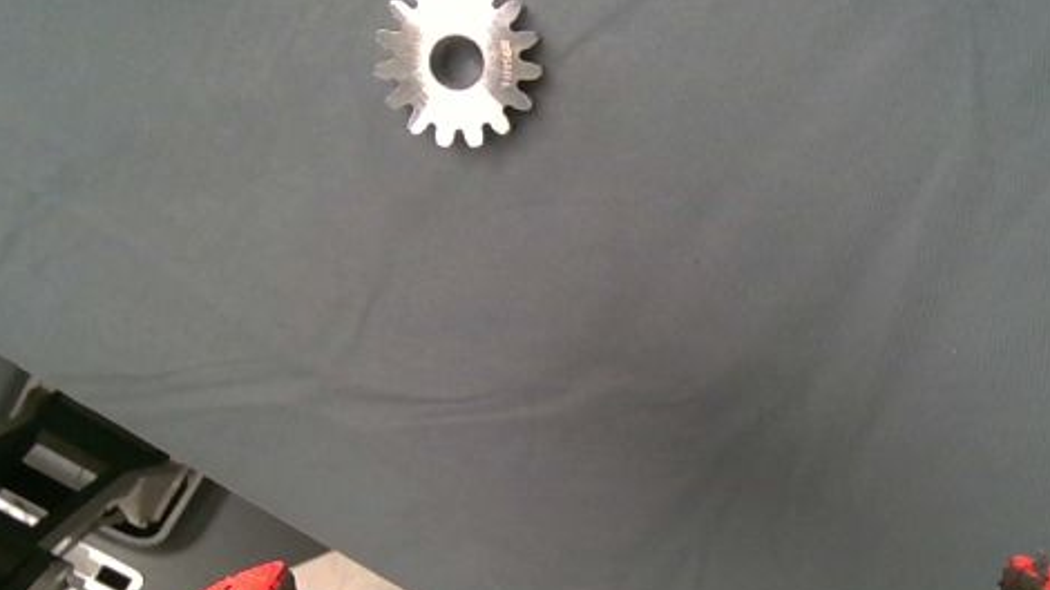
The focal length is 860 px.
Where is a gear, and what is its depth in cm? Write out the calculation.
Pixel: (452, 14)
Edge pixels: (394, 90), (514, 30)
Apparent size = √((514 - 394)² + (90 - 30)²) = 134 px
Physical size ≈ 4.4 cm
Depth = focal length × physical size / apparent size = 860 × 4.4 / 134 = 28.2 cm
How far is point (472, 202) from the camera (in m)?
0.297
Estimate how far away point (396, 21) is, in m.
0.272
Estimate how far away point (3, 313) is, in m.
0.315
